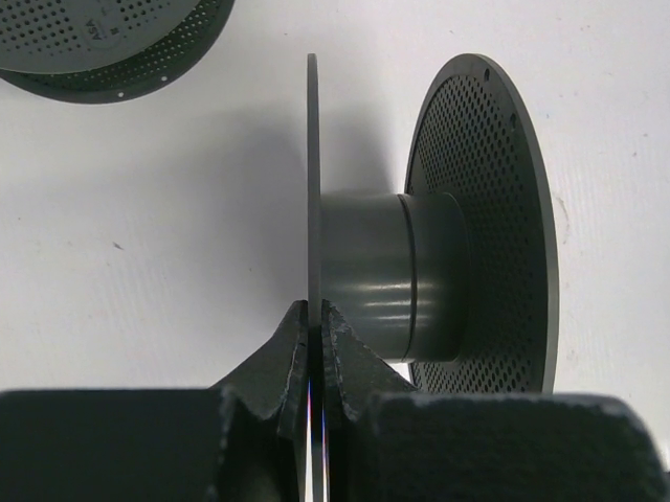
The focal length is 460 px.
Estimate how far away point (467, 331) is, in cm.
17.8
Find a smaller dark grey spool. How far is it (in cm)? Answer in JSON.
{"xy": [395, 235], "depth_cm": 18.4}
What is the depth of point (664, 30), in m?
0.340
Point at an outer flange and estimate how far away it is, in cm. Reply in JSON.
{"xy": [474, 157], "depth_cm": 17.2}
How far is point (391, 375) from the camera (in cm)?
8.5
